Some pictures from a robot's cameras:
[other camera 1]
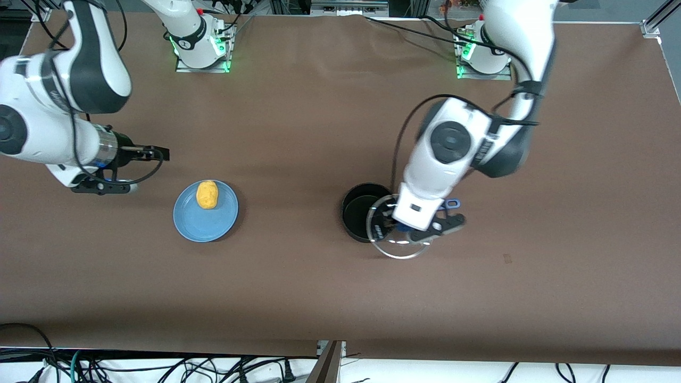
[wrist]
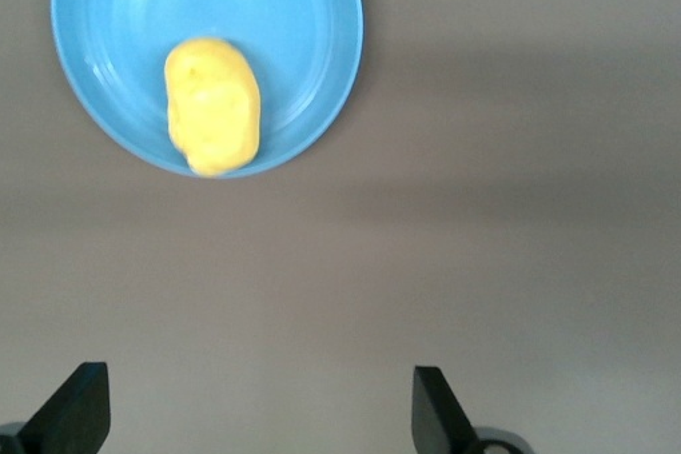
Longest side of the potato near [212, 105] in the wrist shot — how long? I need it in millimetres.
Approximately 91 mm

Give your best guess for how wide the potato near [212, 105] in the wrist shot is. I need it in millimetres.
Approximately 60 mm

